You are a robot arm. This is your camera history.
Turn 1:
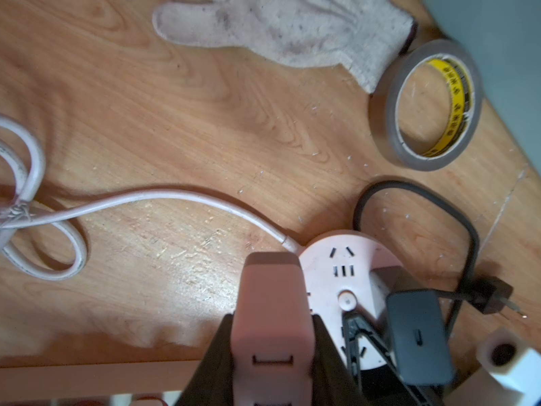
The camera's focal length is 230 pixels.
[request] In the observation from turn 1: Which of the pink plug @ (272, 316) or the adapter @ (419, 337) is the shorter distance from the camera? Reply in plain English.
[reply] Of the pink plug @ (272, 316) and the adapter @ (419, 337), the camera is closer to the pink plug.
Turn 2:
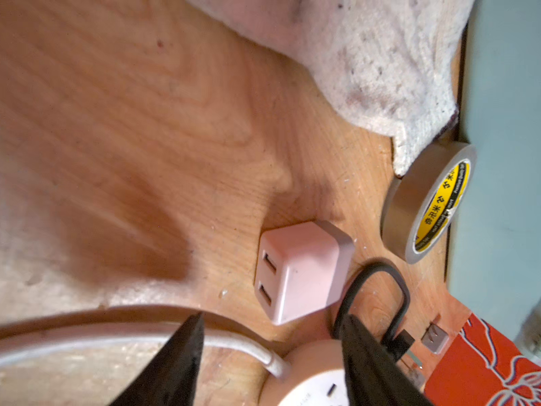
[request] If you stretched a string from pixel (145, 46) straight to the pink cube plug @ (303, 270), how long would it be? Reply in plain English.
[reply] Taking depth into account, pixel (145, 46) and the pink cube plug @ (303, 270) are 4 inches apart.
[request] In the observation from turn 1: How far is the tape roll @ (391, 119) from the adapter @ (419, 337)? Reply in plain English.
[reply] The direct distance between the tape roll @ (391, 119) and the adapter @ (419, 337) works out to 6 inches.
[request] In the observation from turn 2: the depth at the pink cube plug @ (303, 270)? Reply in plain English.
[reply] Relative to the camera, the pink cube plug @ (303, 270) sits at a depth of 4 inches.
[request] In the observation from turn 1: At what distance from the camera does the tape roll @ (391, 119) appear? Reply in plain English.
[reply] Relative to the camera, the tape roll @ (391, 119) sits at a depth of 7 inches.
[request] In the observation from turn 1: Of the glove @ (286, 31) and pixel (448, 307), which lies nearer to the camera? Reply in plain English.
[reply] Of the glove @ (286, 31) and pixel (448, 307), the camera is closer to the glove @ (286, 31).
